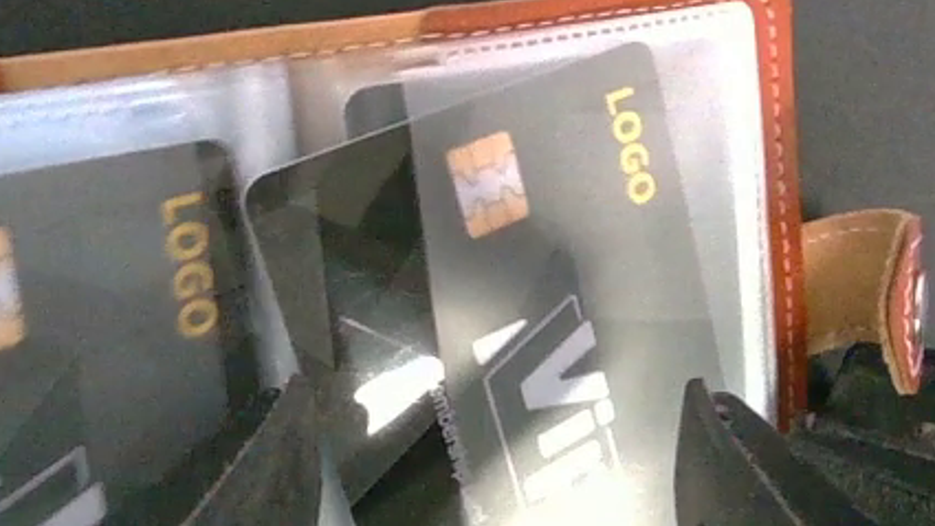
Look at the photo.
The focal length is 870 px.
L/R offset to the black credit card seen at (546, 265) (inches; count right as positive): 0.2
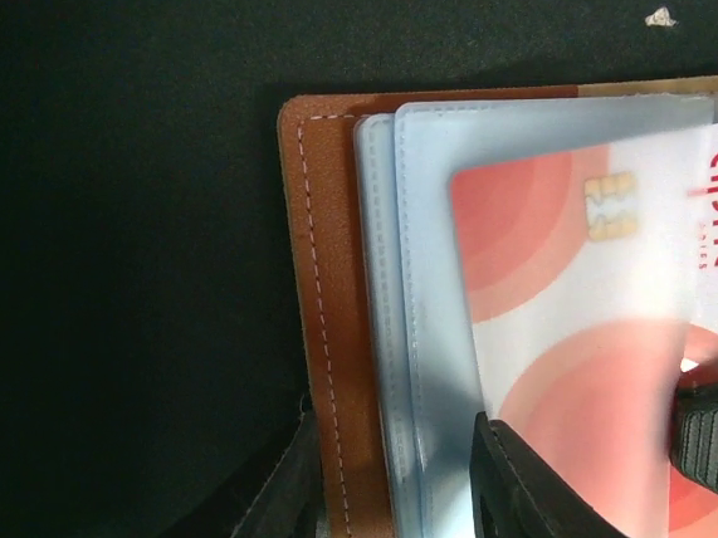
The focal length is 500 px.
L/R offset to the red-and-white credit card seen at (594, 345) (inches; count right as positive): 1.5
